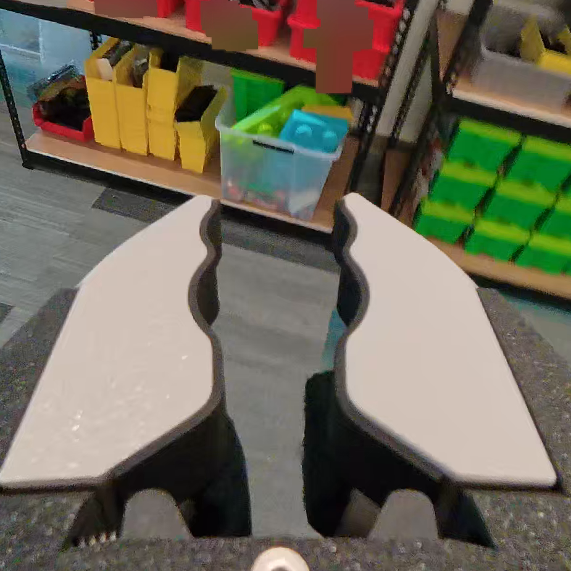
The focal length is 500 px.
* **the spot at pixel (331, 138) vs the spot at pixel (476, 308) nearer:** the spot at pixel (476, 308)
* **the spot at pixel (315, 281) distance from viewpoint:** 1.7 m
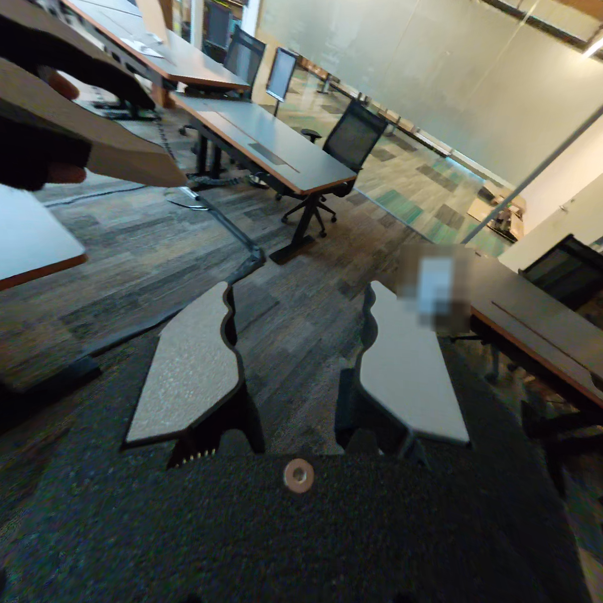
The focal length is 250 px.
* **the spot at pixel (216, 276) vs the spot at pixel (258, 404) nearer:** the spot at pixel (258, 404)
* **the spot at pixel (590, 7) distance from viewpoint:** 5.0 m
